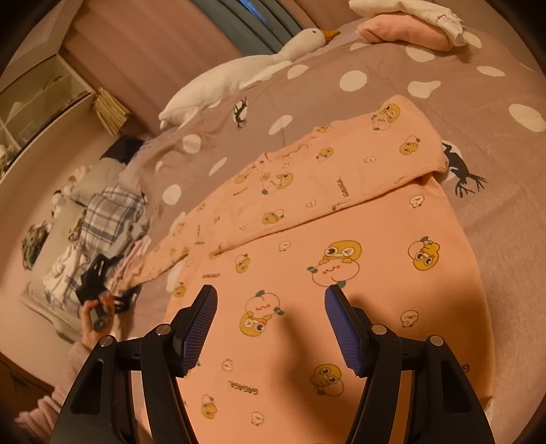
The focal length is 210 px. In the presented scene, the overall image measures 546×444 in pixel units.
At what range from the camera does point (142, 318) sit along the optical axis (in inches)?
12.03

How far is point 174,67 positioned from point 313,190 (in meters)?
1.348

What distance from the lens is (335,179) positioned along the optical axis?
0.661 ft

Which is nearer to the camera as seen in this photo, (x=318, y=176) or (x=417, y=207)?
(x=417, y=207)

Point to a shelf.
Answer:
[34, 99]

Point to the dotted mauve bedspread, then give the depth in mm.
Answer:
(375, 68), 286 mm

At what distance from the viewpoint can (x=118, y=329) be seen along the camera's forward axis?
35.7 centimetres

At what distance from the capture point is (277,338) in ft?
0.473

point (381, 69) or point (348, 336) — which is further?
point (381, 69)

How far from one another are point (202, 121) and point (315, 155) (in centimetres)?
47.4

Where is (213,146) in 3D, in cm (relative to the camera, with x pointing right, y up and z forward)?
(-16.9, 25.3, 54.9)

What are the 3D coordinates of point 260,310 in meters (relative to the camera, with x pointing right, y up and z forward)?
(-0.010, -0.065, 0.169)

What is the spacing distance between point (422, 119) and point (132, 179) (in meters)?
1.085

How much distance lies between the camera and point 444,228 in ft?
0.342

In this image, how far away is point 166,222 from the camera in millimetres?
510

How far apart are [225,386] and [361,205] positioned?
0.193 meters

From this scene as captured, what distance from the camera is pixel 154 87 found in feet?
3.215

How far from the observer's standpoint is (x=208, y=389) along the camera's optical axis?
14.5 cm

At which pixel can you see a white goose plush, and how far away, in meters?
(238, 75), 0.555 meters
